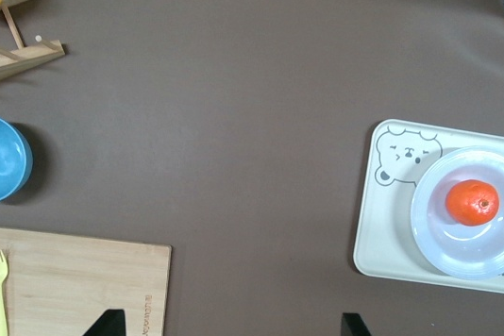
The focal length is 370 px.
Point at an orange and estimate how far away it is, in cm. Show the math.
Location: (473, 200)
Edge pixels: (472, 179), (472, 225)
Size in pixels = 225 - 179 = 46 px
Physical size ≈ 7.4 cm
Depth = focal length × physical size / size in pixels = 370 × 7.4 / 46 = 59.5 cm
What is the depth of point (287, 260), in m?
0.623
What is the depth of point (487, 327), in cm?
64.1
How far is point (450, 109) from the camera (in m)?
0.625
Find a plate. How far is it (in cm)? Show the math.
Location: (487, 249)
Edge pixels: (475, 146), (475, 278)
Size in pixels = 278 - 146 = 132 px
Physical size ≈ 22.8 cm
Depth = focal length × physical size / size in pixels = 370 × 22.8 / 132 = 63.9 cm
